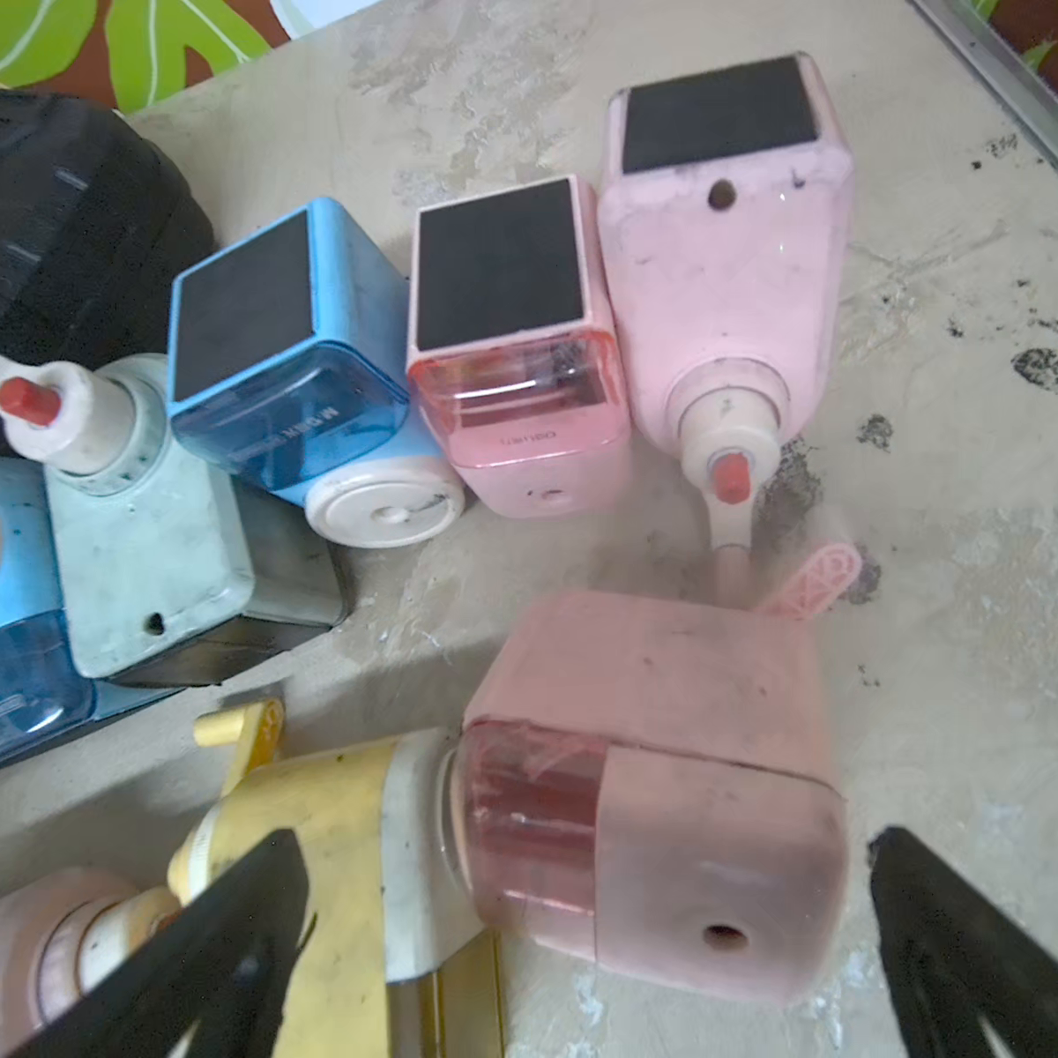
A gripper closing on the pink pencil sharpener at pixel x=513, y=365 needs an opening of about 52 millimeters.
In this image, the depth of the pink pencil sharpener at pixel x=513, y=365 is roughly 145 millimeters.
